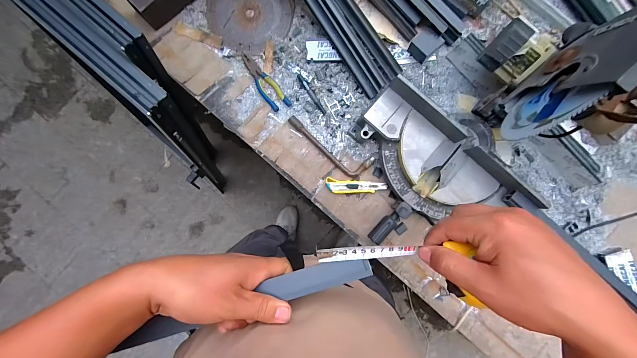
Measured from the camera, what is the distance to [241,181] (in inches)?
55.96

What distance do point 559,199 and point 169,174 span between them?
158.8 centimetres

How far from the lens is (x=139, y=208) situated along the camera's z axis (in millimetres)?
1374

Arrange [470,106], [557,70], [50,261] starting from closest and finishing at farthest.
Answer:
[557,70] → [470,106] → [50,261]

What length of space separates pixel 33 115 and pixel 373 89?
1.652m

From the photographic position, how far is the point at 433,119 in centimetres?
66.8

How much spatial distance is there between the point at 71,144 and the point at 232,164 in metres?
0.790

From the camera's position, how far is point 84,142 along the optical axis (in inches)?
54.09

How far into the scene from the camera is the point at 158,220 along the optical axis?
4.539 ft

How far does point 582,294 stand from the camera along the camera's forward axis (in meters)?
0.197

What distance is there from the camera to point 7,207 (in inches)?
51.50

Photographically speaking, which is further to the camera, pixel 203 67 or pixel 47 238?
pixel 47 238

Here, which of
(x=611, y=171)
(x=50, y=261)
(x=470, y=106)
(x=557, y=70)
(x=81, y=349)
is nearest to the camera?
(x=81, y=349)

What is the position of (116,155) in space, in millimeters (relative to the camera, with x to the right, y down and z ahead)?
(-1034, -121, 1392)

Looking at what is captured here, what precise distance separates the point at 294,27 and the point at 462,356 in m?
1.726

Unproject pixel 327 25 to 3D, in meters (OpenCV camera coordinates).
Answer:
(0.023, -0.419, 0.741)

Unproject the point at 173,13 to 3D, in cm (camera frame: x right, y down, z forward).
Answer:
(-41.1, -46.9, 76.8)

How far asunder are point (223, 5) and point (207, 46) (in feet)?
0.439

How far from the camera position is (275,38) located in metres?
0.789

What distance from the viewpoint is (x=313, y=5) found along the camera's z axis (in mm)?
733

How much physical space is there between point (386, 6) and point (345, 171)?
1.628ft

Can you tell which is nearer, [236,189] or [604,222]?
[604,222]
